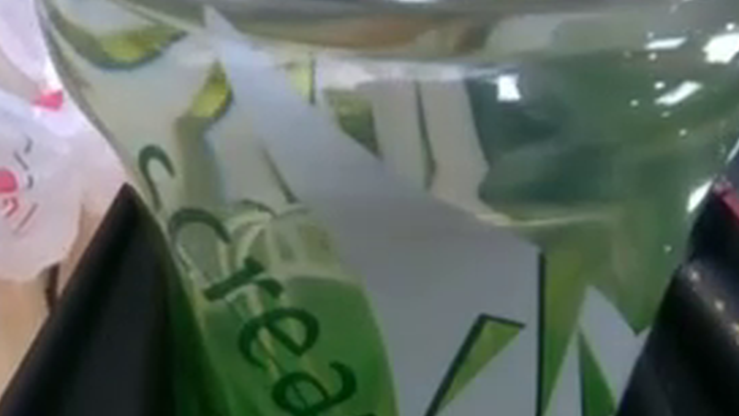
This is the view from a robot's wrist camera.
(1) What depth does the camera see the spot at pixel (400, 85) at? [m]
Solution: Roughly 0.069 metres
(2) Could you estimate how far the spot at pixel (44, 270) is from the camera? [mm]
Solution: Roughly 436 millimetres
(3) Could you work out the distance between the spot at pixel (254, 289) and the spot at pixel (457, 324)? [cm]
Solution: Roughly 1.8 centimetres
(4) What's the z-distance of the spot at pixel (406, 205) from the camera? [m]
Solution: Roughly 0.072 metres
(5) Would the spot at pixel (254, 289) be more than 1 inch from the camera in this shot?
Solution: Yes
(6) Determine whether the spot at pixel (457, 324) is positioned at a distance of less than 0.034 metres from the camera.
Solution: No
